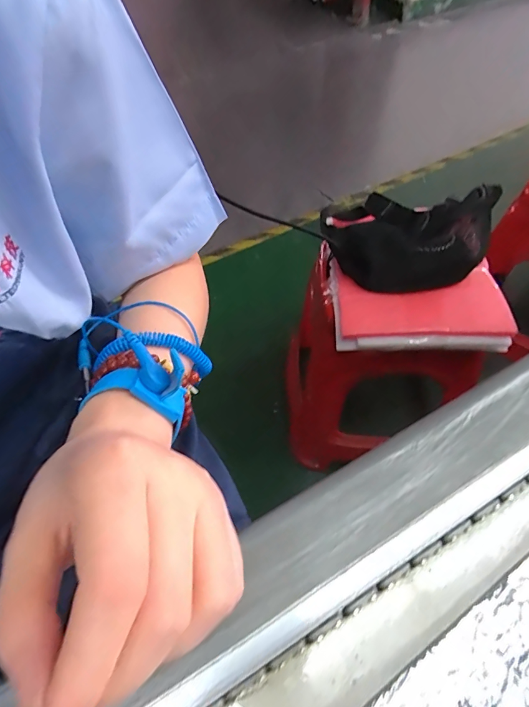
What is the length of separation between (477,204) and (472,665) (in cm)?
60.2

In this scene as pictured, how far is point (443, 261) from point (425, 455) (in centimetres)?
47.6

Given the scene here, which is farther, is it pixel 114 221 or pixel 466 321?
pixel 466 321

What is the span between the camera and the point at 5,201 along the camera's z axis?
19.7cm

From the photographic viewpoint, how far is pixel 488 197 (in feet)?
2.018

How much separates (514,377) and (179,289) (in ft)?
0.766

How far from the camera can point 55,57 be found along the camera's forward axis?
0.542 feet

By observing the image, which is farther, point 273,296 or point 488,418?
point 273,296

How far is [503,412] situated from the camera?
211 millimetres

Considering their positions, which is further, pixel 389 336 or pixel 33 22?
pixel 389 336

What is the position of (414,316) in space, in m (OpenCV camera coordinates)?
(0.228, -0.057, 0.616)

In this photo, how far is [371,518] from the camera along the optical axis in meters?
0.184

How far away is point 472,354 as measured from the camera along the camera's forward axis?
62.4cm

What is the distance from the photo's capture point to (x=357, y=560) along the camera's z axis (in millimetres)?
176

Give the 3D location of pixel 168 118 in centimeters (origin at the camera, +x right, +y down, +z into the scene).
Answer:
(-5.7, -14.0, 24.1)

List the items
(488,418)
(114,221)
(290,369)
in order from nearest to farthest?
(488,418)
(114,221)
(290,369)

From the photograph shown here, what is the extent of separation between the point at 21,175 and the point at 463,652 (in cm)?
35.1

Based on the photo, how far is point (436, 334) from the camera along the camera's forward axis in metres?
0.587

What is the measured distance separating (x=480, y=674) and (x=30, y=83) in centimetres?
37.4

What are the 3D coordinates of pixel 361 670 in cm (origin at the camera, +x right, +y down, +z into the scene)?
(5.8, 18.9, 24.3)

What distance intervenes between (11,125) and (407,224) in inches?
22.18

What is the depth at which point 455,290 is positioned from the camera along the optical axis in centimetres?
61.1

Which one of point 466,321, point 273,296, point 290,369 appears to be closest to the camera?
point 466,321
